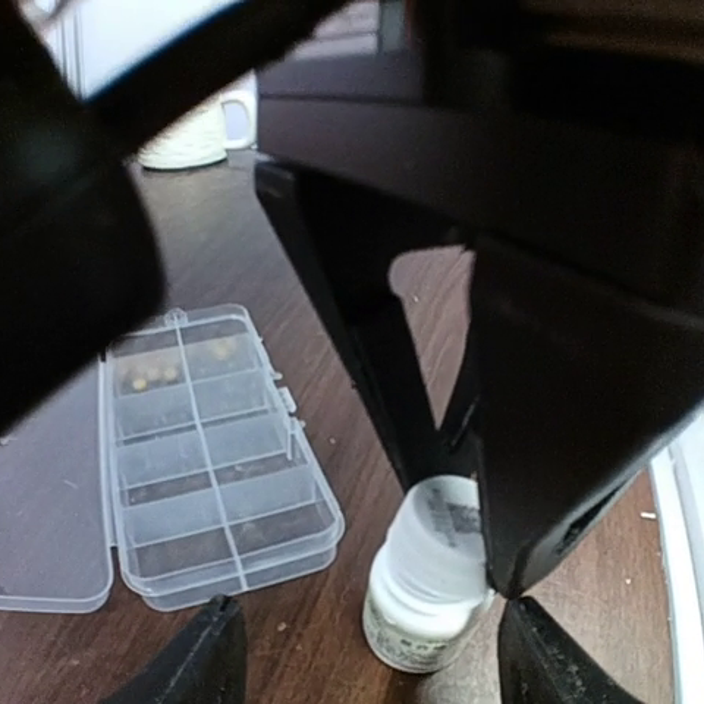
Operator: What's the hand-relative offset to the small white-capped plastic bottle at (x=429, y=597)?
Robot: Should be 0.011 meters right, 0.007 meters up and 0.001 meters forward.
